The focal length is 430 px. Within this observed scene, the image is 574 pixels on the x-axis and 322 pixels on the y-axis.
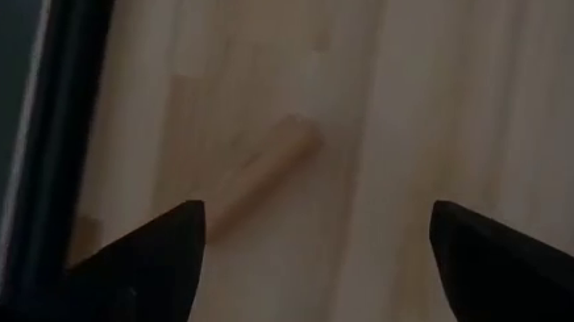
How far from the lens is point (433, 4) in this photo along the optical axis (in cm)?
17.9

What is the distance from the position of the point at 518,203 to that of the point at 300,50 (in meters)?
0.112

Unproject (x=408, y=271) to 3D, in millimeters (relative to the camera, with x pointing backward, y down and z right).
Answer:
(-182, 47, 52)

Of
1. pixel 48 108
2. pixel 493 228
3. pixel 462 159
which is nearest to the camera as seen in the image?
pixel 493 228

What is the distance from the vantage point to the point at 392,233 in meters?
0.184

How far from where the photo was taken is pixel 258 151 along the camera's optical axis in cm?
19.0

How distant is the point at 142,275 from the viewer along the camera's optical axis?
0.070 metres

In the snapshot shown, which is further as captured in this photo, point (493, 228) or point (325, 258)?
point (325, 258)

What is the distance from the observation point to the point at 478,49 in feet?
0.577

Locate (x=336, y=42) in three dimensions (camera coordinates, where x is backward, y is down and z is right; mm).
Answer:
(-187, -52, 22)

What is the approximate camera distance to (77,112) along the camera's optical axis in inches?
8.10

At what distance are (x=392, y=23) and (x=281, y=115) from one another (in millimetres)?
63

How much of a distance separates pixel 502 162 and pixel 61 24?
0.206 meters

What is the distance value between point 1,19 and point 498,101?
1444mm

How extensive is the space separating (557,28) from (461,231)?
12.6 centimetres

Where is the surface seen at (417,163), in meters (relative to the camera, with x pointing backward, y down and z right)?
(-0.181, 0.001, 0.055)

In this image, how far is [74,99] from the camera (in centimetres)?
20.3

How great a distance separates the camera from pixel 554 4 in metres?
0.170

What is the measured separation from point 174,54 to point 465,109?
13.4 cm

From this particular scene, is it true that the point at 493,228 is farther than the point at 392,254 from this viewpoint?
No

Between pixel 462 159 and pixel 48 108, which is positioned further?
pixel 48 108

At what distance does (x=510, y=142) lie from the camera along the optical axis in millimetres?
174

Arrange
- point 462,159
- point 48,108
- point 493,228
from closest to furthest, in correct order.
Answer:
point 493,228 → point 462,159 → point 48,108
